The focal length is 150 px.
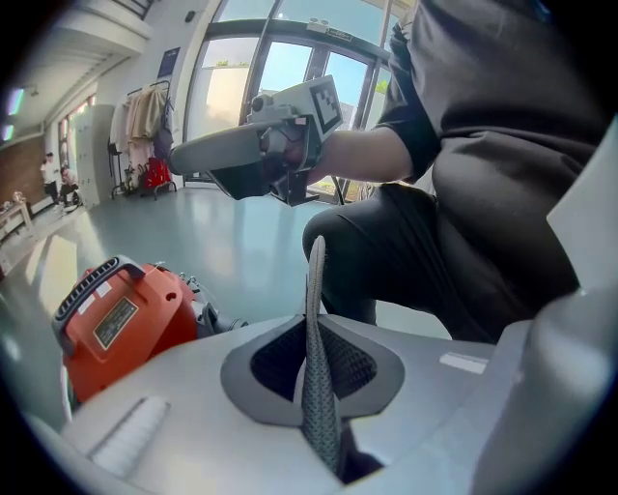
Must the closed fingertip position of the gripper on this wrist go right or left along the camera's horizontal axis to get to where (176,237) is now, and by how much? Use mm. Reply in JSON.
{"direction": "left", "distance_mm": 967}

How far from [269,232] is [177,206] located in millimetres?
1110

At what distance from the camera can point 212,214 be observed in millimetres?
1252

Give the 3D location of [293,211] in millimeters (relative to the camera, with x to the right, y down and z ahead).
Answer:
(-181, -397, 1720)

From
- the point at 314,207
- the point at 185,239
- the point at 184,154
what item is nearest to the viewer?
the point at 184,154

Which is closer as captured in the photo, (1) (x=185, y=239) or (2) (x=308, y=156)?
(2) (x=308, y=156)

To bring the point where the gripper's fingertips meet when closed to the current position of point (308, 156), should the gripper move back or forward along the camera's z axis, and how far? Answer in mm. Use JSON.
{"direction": "forward", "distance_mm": 37}

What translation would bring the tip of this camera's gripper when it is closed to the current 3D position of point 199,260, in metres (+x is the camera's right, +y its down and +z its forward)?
(-0.662, 0.045, 0.648)

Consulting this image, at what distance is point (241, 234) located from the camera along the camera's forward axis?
1095 millimetres

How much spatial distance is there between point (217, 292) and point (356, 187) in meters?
2.309

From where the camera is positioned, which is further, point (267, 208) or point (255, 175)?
point (267, 208)

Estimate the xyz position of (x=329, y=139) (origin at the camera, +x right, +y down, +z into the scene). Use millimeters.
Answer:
(33, -160, 194)

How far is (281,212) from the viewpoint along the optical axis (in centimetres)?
161.8

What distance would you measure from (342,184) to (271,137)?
226.3 cm

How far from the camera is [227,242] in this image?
38.28 inches

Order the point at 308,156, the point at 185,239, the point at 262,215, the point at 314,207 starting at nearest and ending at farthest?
1. the point at 308,156
2. the point at 185,239
3. the point at 262,215
4. the point at 314,207

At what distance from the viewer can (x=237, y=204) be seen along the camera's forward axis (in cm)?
155.5

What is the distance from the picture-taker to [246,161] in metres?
0.118

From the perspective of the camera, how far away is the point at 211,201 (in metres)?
1.490

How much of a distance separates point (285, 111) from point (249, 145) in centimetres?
5.7

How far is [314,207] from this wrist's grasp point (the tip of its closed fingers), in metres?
1.961

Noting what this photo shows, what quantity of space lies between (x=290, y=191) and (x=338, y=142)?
0.113 meters

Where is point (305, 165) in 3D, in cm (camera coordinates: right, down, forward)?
(-0.3, -8.9, 15.4)

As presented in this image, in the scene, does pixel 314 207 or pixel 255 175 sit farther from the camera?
pixel 314 207

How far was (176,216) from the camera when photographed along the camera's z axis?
1.070 meters

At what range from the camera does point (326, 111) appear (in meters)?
0.134

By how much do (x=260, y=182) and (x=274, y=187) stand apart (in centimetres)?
2.1
